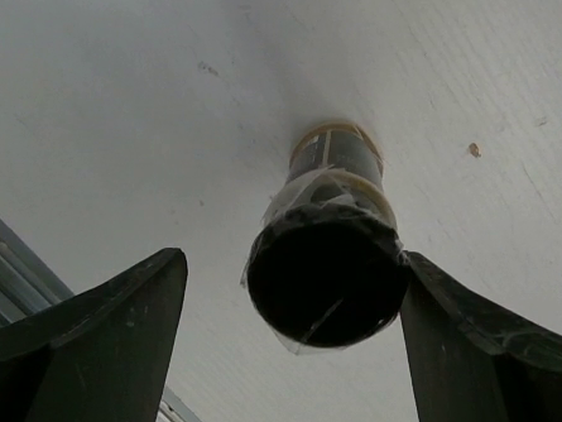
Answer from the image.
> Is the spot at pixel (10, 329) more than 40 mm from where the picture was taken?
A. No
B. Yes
B. Yes
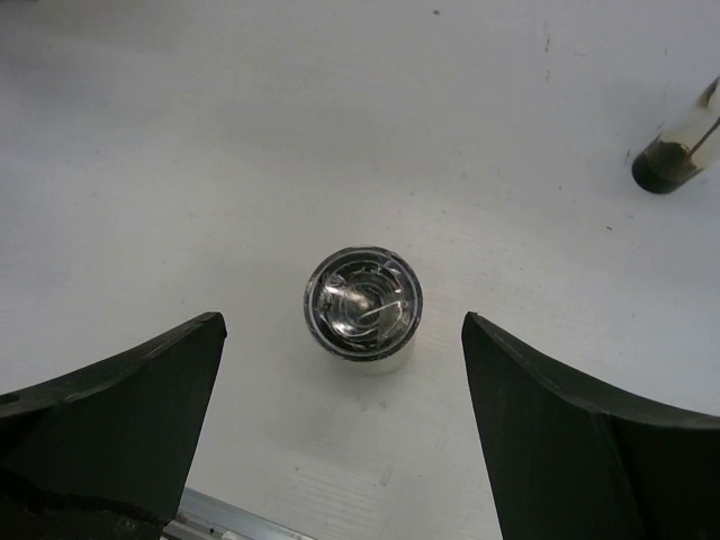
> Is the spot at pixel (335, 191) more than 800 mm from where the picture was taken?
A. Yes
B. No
B. No
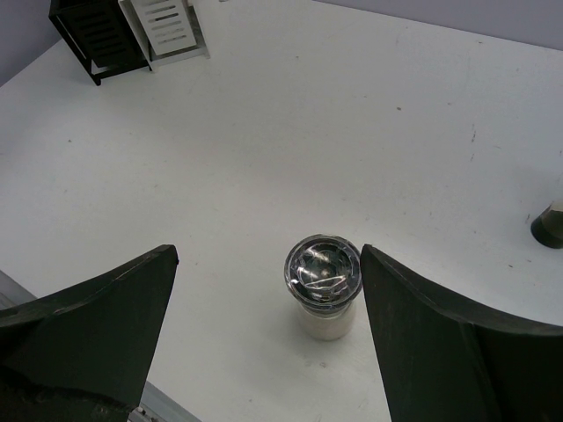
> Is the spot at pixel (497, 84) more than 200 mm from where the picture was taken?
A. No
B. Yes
B. Yes
